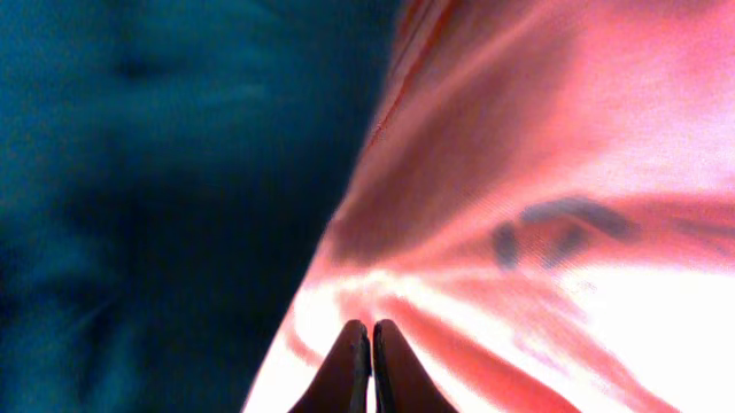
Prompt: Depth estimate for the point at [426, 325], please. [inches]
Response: 4.7 inches

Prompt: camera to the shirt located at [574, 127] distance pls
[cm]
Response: 10.0 centimeters

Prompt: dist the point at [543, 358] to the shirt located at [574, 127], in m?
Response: 0.070 meters

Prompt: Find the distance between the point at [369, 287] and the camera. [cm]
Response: 12.5 centimeters

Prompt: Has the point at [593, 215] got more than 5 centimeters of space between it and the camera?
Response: yes

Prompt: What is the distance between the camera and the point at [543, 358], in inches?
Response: 4.5 inches

